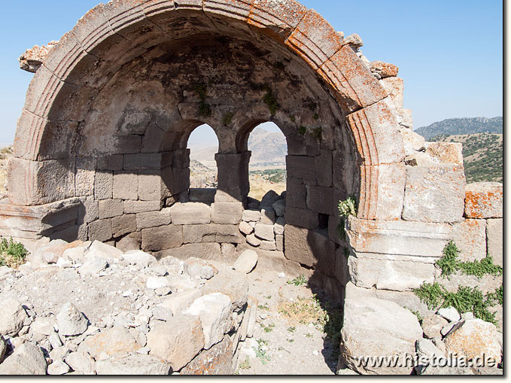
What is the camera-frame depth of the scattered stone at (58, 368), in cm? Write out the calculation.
Opposite edges: (47, 368), (69, 368)
Physical size across the line of sight ≈ 18.9 cm
Size in the image = 69 − 47 = 22 px
Focal length ≈ 410 px
Distance = focal length × physical size / size in the image = 410 × 18.9 / 22 = 352.2 cm
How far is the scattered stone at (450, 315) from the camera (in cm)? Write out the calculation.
Opposite edges: (439, 308), (459, 320)
Physical size across the line of sight ≈ 24.3 cm
Size in the image = √((459 − 439)² + (320 − 308)²) = 23 px
Distance = focal length × physical size / size in the image = 410 × 24.3 / 23 = 433.2 cm
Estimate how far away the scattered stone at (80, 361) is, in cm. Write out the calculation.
Opposite edges: (65, 361), (94, 361)
Physical size across the line of sight ≈ 25.6 cm
Size in the image = 94 − 65 = 29 px
Distance = focal length × physical size / size in the image = 410 × 25.6 / 29 = 361.9 cm
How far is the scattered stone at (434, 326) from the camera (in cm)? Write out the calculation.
Opposite edges: (421, 323), (448, 323)
Physical size across the line of sight ≈ 28.5 cm
Size in the image = 448 − 421 = 27 px
Distance = focal length × physical size / size in the image = 410 × 28.5 / 27 = 432.8 cm
